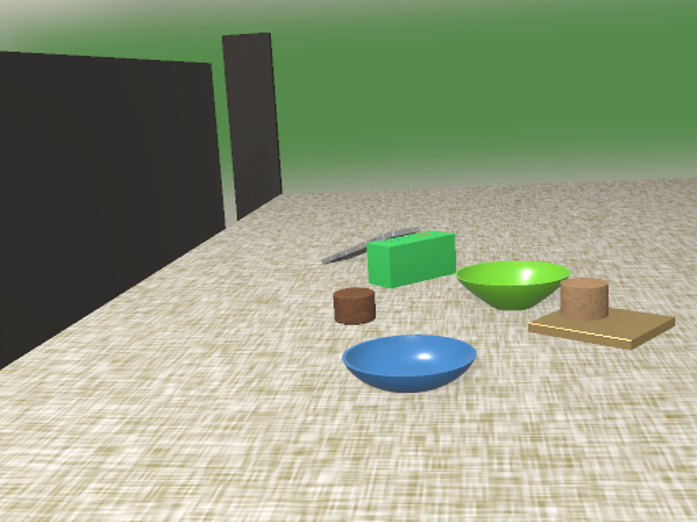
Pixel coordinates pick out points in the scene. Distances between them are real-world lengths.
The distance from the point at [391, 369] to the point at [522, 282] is 27.5 cm.
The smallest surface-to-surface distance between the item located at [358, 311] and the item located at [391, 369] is 12.7 cm.
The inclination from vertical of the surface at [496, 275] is 45 degrees.
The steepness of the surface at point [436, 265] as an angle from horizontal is 90 degrees.
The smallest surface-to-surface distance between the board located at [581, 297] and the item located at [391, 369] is 11.6 cm.
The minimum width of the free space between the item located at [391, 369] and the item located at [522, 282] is 13.7 cm.
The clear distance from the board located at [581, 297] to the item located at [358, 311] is 15.6 cm.
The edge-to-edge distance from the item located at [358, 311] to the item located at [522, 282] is 8.6 cm.
